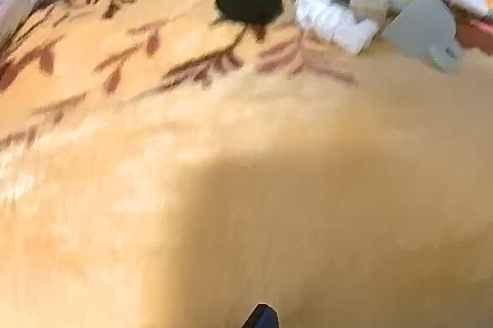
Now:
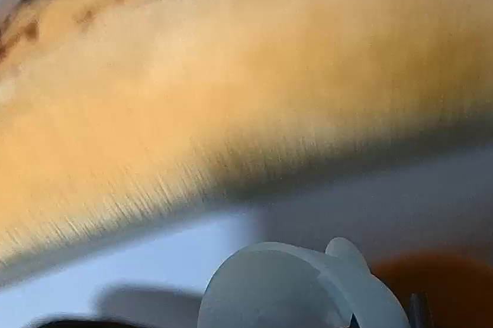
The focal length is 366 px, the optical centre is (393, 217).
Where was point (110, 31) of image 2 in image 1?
[158, 142]
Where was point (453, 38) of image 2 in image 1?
out of view
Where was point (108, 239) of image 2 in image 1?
out of view
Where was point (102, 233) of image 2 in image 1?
out of view
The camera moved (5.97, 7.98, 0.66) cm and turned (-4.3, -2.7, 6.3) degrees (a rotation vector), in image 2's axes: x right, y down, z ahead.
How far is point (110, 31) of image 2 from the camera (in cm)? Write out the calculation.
Match in image 1: (158, 142)
Lens distortion: too large to triangulate
Estimated depth: about 15.4 cm
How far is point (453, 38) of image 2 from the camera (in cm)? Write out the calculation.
Match in image 1: out of view, so can't triangulate
Estimated depth: about 14.7 cm
